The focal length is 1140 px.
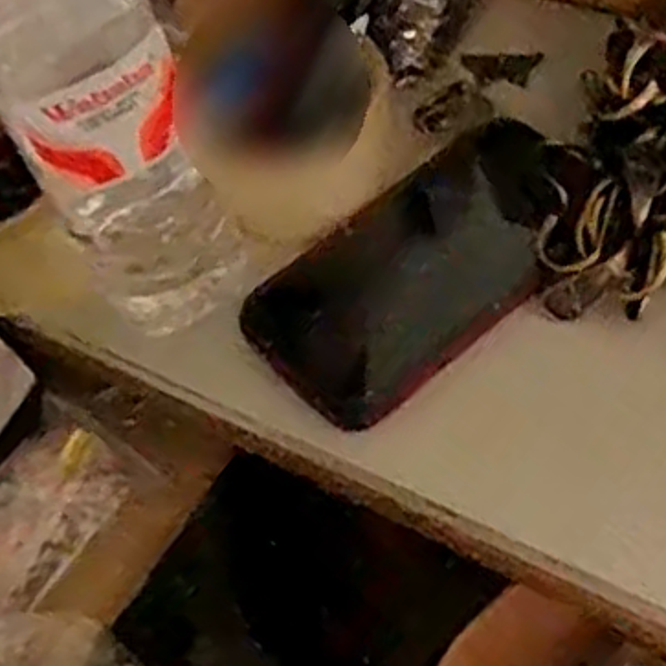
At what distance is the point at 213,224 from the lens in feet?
1.61

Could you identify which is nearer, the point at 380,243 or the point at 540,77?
the point at 380,243

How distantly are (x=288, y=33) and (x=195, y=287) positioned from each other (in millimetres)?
115

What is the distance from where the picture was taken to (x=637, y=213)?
0.46 meters

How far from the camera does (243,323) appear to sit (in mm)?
495

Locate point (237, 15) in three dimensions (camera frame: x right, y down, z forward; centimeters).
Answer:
(-3.9, -13.2, 47.1)

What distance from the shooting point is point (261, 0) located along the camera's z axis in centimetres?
47.3

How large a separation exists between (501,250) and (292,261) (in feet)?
0.30

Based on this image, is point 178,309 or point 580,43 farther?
point 580,43

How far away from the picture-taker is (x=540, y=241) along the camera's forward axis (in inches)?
18.80

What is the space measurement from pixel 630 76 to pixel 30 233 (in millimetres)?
266

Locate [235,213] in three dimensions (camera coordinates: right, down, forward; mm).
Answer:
(-41, -52, 491)

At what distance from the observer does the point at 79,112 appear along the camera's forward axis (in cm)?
38.4

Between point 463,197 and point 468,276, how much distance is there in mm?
37

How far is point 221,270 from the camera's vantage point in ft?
1.62

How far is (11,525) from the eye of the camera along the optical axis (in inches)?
20.50

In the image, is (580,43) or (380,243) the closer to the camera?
(380,243)

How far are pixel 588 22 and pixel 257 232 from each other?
0.688ft

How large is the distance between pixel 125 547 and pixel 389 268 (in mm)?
176

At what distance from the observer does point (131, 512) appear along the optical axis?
53.3 cm

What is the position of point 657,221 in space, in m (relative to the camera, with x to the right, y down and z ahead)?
(0.133, -0.046, 0.455)
